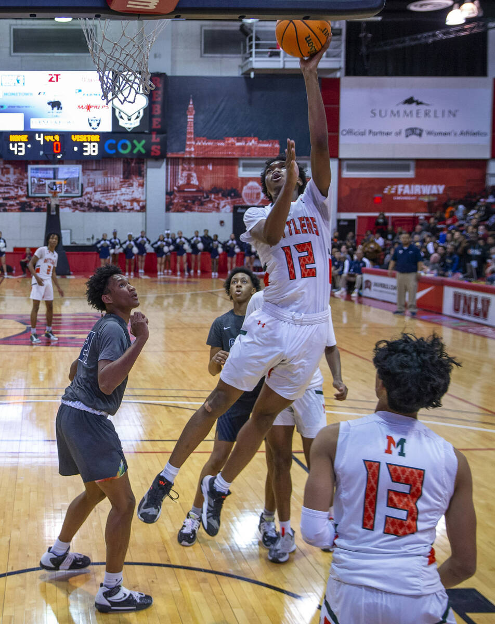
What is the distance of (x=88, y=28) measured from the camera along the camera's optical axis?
513 cm

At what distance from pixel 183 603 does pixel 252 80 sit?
2689cm

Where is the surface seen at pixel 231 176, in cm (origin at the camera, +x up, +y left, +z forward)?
(587, 69, 2889)

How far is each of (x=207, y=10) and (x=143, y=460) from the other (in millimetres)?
3793

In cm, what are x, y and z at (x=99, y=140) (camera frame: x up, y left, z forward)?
(691, 597, 2698)

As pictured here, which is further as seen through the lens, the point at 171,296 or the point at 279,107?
the point at 279,107

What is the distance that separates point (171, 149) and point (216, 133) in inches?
79.4

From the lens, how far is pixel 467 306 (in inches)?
590

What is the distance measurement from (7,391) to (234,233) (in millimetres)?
21098

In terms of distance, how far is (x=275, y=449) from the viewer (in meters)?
4.26

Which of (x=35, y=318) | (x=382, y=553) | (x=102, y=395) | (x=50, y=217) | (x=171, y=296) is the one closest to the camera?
(x=382, y=553)

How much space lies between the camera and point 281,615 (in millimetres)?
3514

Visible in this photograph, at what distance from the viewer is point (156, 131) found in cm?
2758

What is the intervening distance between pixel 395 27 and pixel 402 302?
1681 centimetres

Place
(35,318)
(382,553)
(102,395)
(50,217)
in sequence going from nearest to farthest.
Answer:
(382,553)
(102,395)
(35,318)
(50,217)

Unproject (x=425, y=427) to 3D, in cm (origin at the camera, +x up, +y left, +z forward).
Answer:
(-39, -60, 226)

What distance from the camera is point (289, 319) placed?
3.64 m

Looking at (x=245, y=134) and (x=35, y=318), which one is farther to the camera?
(x=245, y=134)

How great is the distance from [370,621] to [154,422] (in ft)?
16.9

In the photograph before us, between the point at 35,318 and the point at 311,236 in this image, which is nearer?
the point at 311,236

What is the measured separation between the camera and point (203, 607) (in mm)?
3598

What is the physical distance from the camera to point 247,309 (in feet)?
14.5

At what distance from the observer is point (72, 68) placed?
27.3m
